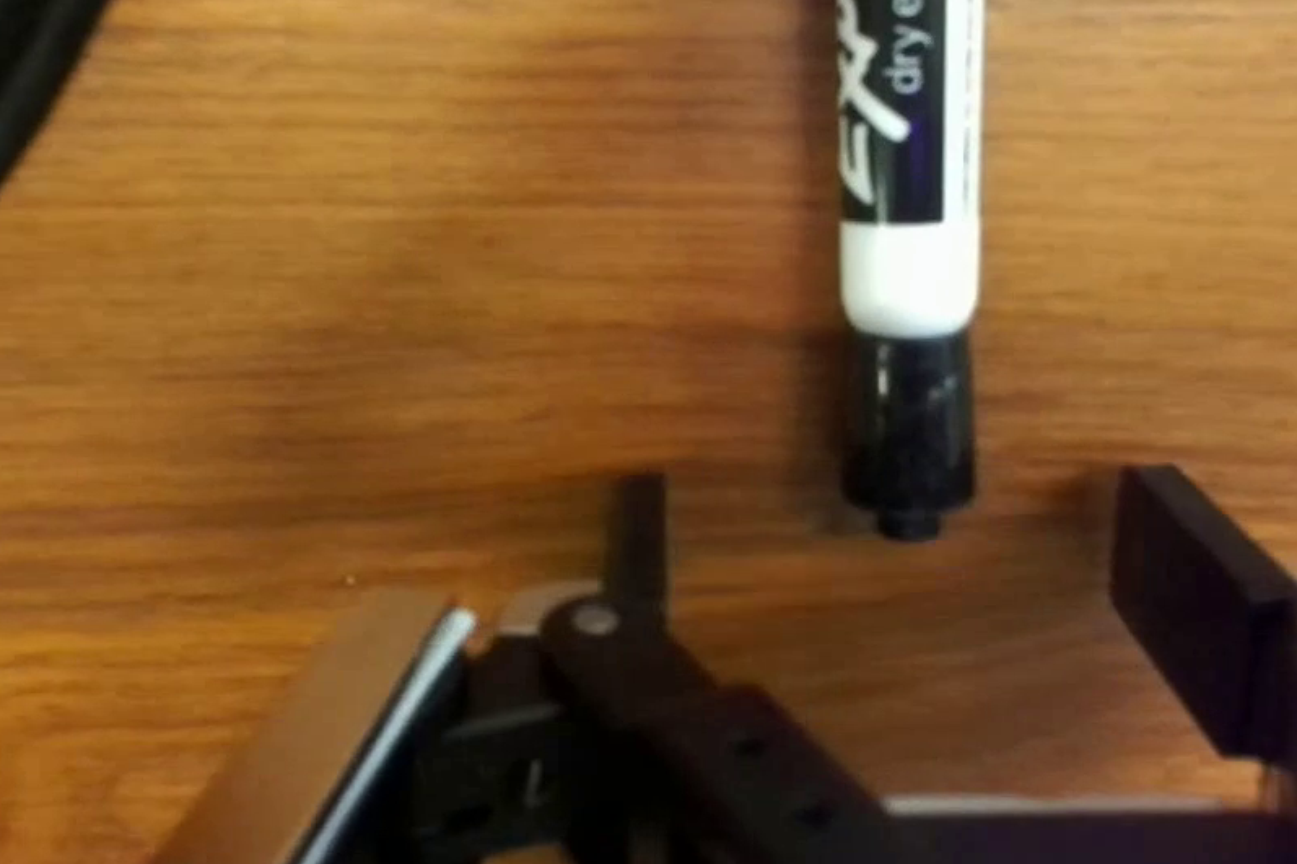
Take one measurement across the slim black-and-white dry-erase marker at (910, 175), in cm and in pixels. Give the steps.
Physical span ≈ 1.9 cm
Edge pixels: (838, 174), (981, 177)
Span in the image = √((981 - 838)² + (177 - 174)²) = 143 px
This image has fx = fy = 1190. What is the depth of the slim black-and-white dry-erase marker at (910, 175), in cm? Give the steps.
Distance from the camera = focal length × physical span / span in the image = 1190 × 1.9 / 143 = 15.8 cm
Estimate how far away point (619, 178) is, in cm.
17.0
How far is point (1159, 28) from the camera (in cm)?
16.7
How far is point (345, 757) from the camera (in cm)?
9.8
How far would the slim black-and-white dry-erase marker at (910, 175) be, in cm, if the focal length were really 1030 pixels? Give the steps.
Distance from the camera = focal length × physical span / span in the image = 1030 × 1.9 / 143 = 13.7 cm
